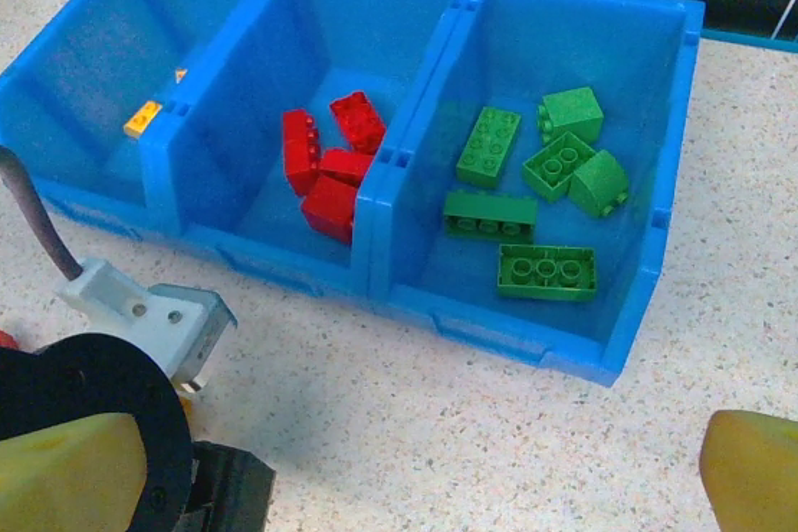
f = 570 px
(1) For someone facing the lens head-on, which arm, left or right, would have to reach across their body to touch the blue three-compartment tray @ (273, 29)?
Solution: Left
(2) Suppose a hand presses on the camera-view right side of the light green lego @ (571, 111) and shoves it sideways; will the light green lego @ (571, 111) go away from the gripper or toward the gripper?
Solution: Toward the gripper
